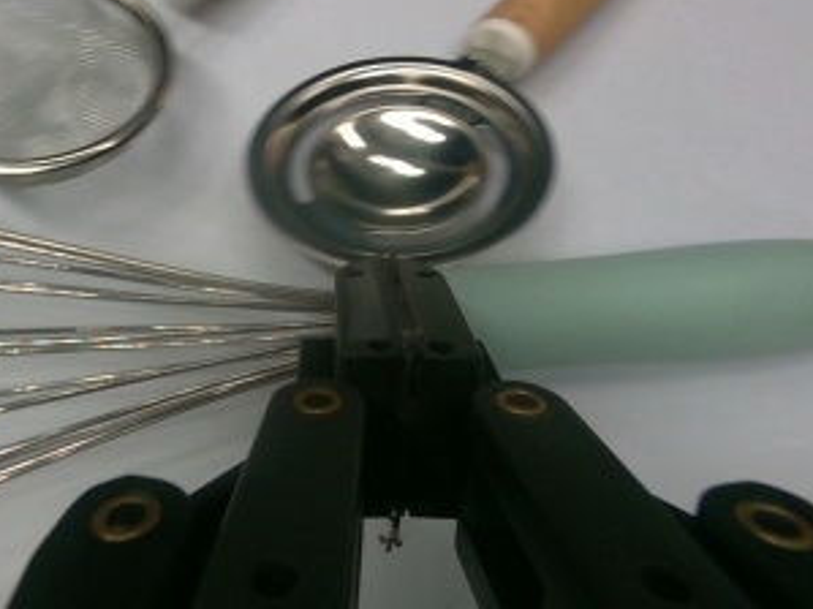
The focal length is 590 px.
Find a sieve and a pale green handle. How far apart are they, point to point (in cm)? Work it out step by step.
Sieve: pixel (12, 58), depth ~ 17.4 cm
Pale green handle: pixel (740, 300), depth ~ 12.6 cm
Offset across the image ~ 19.5 cm
Depth offset = 17.4 - 12.6 = 4.8 cm
Distance = sqrt(offset across the image**2 + depth offset**2) = sqrt(19.5**2 + 4.8**2) = 20.1 cm
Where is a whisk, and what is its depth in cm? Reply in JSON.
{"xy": [251, 343], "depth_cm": 12.3}
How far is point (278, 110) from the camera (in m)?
0.15
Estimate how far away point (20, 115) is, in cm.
16.5
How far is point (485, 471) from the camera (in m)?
0.07
